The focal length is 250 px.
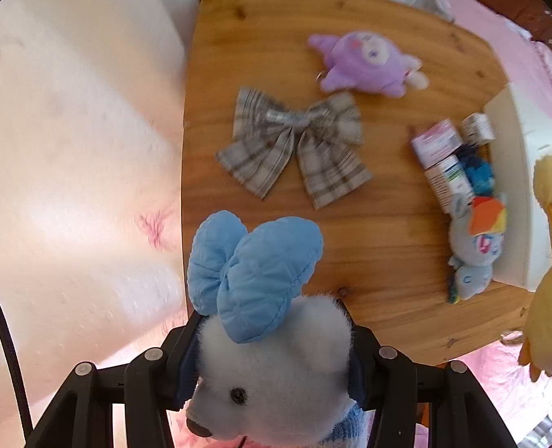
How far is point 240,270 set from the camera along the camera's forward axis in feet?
0.267

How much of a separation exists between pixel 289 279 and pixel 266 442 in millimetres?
78

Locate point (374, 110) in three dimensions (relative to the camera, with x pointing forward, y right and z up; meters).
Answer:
(0.363, 0.163, 0.189)

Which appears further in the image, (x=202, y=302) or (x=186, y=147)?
(x=186, y=147)

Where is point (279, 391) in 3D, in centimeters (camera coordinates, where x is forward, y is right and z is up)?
(7.5, 0.2, -5.9)

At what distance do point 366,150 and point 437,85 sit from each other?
0.184 meters

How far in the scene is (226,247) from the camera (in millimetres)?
98

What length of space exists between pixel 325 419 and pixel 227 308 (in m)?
0.061

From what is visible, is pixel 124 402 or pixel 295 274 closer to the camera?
pixel 124 402

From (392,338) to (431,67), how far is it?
46.8 cm

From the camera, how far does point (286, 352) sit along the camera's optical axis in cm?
8.0

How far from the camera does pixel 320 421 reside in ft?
0.249

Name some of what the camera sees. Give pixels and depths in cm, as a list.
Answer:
- fluffy white plush (276, 380): 7.6 cm

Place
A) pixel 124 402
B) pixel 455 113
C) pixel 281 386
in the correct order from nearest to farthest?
pixel 124 402
pixel 281 386
pixel 455 113

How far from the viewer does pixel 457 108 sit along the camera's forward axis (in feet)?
0.986

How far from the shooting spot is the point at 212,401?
78 millimetres

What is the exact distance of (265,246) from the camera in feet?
0.271

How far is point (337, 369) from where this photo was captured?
7.8 cm
